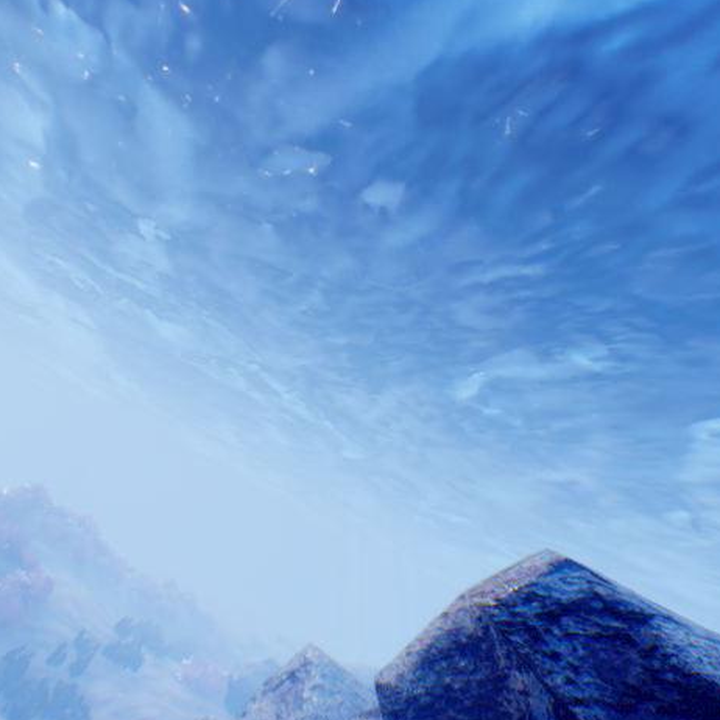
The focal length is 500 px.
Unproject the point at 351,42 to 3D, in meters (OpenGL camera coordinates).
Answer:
(-0.16, 5.92, -8.67)

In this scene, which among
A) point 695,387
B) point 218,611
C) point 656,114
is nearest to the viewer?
point 656,114

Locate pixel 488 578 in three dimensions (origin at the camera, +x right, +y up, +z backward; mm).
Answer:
(1022, -1725, -4278)

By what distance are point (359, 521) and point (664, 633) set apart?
62.3 meters

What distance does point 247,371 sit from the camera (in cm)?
2865

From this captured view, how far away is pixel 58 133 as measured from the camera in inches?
580

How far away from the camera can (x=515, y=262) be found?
40.6 ft

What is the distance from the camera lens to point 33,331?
4221 cm

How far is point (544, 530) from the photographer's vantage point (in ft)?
109

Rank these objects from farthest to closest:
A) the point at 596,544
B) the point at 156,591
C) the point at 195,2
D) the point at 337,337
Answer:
the point at 596,544, the point at 156,591, the point at 337,337, the point at 195,2

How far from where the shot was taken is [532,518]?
3192cm

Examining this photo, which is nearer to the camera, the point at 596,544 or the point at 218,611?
the point at 596,544

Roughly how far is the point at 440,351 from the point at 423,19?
11.5 metres

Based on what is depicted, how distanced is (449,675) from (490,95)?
867 cm

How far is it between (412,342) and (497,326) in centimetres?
370

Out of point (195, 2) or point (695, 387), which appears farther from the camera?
point (695, 387)

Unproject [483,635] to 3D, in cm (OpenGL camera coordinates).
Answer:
(89, -198, -393)

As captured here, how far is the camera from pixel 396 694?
4.49 meters

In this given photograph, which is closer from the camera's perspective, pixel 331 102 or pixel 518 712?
pixel 518 712

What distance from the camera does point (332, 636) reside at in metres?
71.6

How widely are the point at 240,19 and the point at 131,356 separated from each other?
103 ft

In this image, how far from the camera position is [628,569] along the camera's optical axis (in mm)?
33484

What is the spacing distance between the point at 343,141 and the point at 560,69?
4.76 meters
